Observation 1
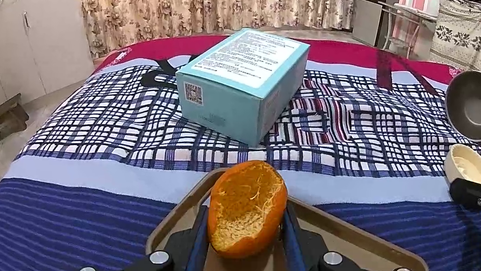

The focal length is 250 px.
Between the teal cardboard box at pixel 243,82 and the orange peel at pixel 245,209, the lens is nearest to the orange peel.
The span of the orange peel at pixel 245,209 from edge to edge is 0.033 metres.
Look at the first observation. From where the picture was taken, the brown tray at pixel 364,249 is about 0.118 metres away.
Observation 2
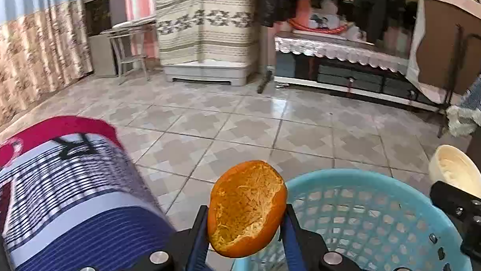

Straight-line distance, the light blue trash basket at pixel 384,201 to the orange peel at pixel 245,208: 0.248 metres.
